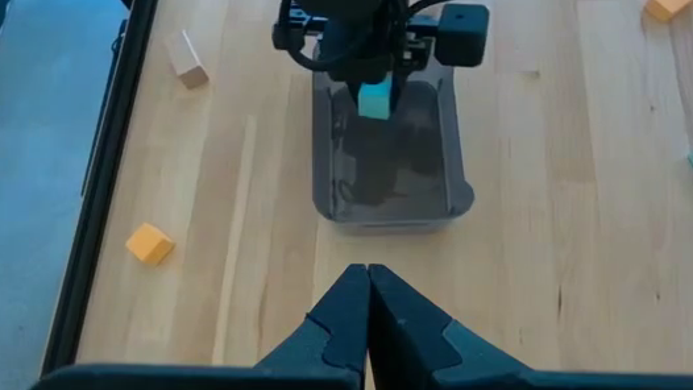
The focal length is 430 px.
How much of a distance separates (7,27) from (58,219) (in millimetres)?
970

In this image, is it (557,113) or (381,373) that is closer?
(381,373)

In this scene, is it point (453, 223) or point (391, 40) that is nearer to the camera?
point (391, 40)

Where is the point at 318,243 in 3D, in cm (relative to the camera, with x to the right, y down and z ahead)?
(-3.0, 5.1, 45.0)

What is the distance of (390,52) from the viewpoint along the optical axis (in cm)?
33.2

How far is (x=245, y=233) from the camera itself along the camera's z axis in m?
0.46

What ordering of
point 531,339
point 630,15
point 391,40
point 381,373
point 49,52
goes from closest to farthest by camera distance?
1. point 381,373
2. point 391,40
3. point 531,339
4. point 630,15
5. point 49,52

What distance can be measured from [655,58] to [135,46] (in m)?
0.62

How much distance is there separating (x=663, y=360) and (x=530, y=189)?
0.19 m

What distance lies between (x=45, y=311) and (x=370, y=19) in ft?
4.89

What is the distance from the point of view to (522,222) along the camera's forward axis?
0.44m

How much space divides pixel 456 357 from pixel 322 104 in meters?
0.46

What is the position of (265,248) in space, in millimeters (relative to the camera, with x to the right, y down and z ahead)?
(-87, 57, 451)

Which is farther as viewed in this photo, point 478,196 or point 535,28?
point 535,28

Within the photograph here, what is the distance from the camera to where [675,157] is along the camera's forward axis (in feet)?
1.49

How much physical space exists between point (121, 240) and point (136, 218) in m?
0.03

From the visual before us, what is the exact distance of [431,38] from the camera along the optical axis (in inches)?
14.26

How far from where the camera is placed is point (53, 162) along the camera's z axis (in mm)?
1501

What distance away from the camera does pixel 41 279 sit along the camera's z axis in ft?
4.41

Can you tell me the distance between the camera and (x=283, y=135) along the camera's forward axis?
494 mm

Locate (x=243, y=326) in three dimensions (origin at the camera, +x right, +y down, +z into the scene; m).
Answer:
(-0.106, 0.134, 0.426)

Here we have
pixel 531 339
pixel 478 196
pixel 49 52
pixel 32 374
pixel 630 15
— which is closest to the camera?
pixel 531 339

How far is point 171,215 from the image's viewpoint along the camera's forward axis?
47.1 centimetres
